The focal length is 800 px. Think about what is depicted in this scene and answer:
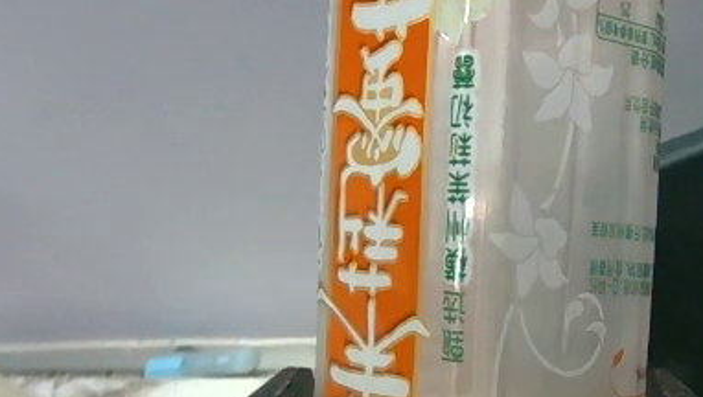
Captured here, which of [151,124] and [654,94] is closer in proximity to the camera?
[654,94]

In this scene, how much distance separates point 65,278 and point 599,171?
0.71m

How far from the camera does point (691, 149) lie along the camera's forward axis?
10.25 inches

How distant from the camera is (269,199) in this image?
0.58 meters

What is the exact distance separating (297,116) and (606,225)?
392mm

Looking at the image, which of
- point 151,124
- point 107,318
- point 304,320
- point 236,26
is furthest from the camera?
point 107,318

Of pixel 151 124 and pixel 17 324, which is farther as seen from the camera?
pixel 17 324

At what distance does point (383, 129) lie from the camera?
0.12m

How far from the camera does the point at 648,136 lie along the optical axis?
11.9cm

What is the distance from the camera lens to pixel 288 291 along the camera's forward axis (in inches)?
26.98

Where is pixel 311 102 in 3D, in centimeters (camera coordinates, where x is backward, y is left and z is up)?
(-48.3, 2.0, 5.5)

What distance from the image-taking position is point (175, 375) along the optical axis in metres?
0.79

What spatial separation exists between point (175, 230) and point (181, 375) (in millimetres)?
207

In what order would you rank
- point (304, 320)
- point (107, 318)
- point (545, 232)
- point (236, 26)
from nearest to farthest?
point (545, 232), point (236, 26), point (304, 320), point (107, 318)

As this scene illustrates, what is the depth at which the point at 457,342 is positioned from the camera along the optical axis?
110 millimetres

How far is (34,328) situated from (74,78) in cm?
43.9

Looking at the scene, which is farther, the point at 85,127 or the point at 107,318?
the point at 107,318

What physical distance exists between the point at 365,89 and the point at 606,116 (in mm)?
36

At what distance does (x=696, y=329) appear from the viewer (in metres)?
0.32

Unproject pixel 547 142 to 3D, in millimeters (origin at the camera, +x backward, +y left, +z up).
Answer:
(-112, -28, 8)

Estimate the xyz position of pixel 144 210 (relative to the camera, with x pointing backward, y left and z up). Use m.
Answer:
(-0.630, 0.147, -0.011)

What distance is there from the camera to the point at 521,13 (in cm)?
11.2

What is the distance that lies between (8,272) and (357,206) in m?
0.72
